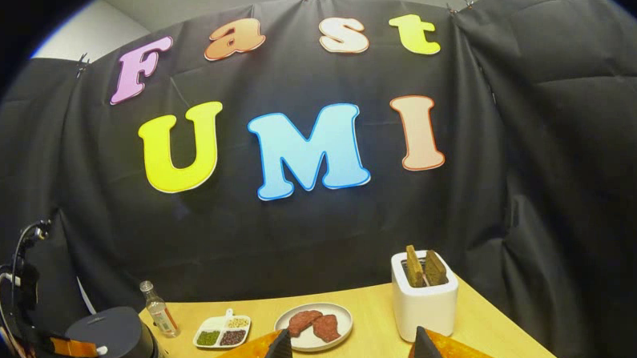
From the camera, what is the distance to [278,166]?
0.808m

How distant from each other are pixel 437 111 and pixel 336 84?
378mm

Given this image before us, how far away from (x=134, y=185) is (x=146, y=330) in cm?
61.4

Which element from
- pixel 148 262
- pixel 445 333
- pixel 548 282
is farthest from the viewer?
pixel 148 262

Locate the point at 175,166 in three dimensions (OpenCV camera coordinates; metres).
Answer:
(-0.495, -0.071, 0.793)

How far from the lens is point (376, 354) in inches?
15.99

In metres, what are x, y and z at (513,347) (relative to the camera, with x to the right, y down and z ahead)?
(0.391, 0.368, 0.294)

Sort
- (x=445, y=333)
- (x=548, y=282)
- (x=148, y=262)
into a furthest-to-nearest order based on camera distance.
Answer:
(x=148, y=262)
(x=548, y=282)
(x=445, y=333)

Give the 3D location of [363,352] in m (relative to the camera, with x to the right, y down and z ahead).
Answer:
(0.085, 0.412, 0.420)

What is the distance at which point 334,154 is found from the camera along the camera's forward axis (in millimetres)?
819

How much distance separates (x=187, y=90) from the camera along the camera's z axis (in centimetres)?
81.0

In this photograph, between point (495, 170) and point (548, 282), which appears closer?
point (548, 282)

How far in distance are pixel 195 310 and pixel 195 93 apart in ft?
2.804

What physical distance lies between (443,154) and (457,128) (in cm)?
13.7

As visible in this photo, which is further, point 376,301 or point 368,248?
point 368,248

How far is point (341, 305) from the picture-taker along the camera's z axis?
0.650 metres

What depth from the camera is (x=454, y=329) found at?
424mm

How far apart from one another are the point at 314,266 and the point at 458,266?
552 millimetres

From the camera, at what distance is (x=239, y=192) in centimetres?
80.3

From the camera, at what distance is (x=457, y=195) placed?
825 mm

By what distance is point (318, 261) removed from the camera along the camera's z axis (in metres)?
0.798

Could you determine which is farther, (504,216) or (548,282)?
(504,216)

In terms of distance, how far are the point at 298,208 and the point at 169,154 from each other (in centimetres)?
50.8
